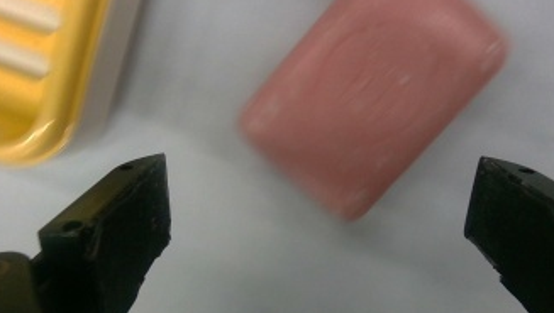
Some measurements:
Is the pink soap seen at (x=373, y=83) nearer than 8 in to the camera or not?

yep

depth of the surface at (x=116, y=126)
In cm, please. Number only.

14.6

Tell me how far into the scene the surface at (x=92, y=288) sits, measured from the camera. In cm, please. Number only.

6.4

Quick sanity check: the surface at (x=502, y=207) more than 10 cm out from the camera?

nope

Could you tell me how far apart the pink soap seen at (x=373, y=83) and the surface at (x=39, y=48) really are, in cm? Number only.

11.8

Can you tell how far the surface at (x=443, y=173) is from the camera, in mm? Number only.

142

